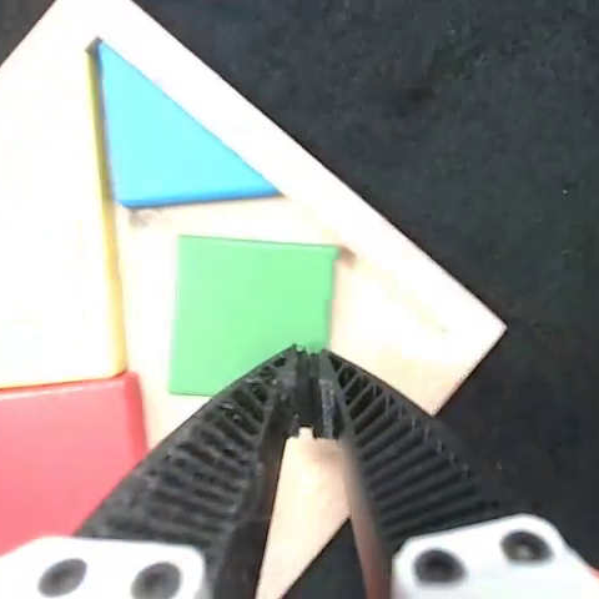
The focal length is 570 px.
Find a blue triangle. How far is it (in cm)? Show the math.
Location: (166, 161)
Edge pixels: (117, 200), (189, 115)
Size in the image = sqrt((189 - 117)^2 + (200 - 115)^2) = 111 px
Actual size ≈ 2.4 cm
Distance = focal length * actual size / size in the image = 570 * 2.4 / 111 = 12.3 cm
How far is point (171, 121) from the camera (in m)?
0.12
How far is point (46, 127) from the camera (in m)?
0.12
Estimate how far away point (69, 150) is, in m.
0.12
